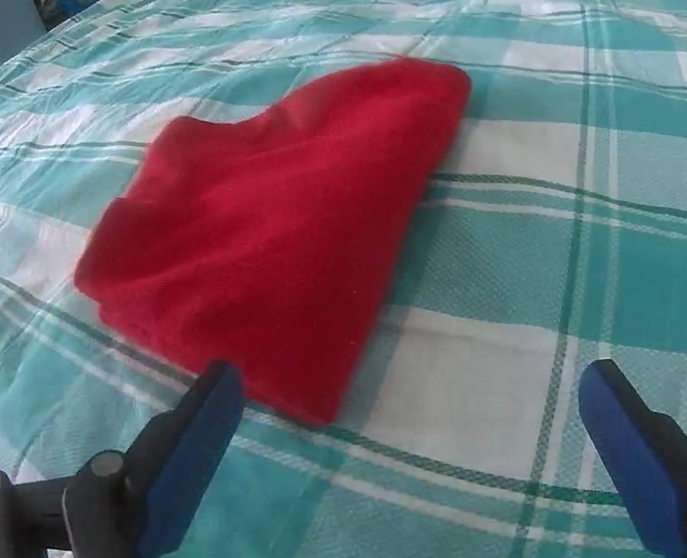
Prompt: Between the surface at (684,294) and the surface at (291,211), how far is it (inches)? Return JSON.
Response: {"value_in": 8.4}

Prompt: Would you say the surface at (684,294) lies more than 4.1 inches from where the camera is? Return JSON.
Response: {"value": true}

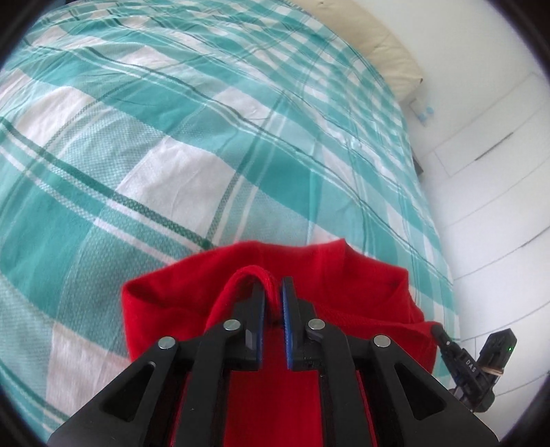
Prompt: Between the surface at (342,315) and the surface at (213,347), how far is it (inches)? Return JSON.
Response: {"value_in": 6.1}

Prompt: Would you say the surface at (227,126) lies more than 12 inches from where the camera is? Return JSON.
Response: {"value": false}

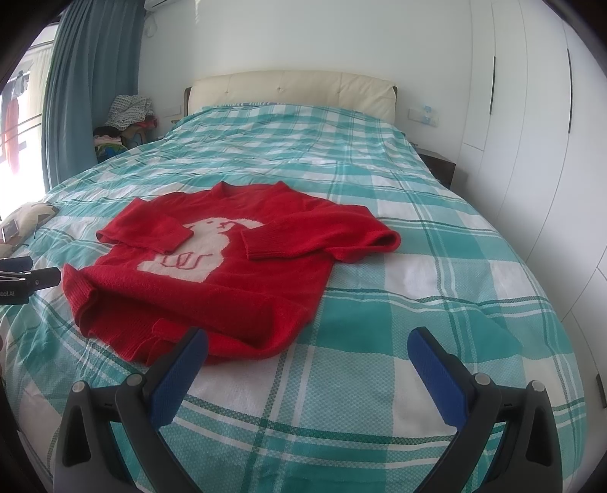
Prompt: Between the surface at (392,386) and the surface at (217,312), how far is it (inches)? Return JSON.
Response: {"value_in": 6.3}

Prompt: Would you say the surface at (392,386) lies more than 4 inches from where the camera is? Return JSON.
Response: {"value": true}

